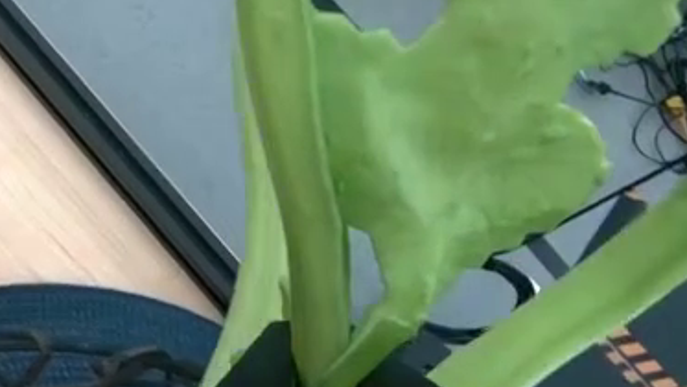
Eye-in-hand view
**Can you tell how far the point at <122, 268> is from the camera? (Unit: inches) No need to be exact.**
Its depth is about 12 inches.

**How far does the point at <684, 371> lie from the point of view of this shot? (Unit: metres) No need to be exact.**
The point at <684, 371> sits about 1.81 metres away.

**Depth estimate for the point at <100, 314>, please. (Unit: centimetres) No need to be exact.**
The depth is 28 centimetres.

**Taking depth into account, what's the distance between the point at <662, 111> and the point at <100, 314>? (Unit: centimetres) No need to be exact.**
237 centimetres or so.

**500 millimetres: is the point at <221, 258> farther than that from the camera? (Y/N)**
N

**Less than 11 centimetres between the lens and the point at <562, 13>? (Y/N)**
Y

